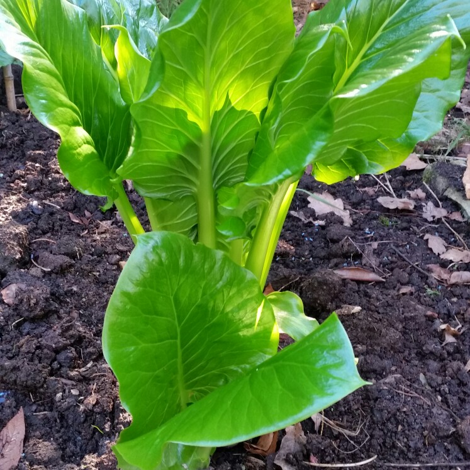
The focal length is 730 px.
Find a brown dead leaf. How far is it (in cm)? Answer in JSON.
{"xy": [358, 274], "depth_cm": 106.5}
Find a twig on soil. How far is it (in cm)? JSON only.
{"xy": [409, 260], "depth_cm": 109.8}
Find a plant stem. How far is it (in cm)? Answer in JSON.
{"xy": [270, 232], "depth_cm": 84.9}
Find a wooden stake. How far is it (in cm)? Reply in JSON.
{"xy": [9, 88], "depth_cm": 131.7}
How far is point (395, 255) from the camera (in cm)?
111.0
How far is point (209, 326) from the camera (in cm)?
76.9
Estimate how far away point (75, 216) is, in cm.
112.8
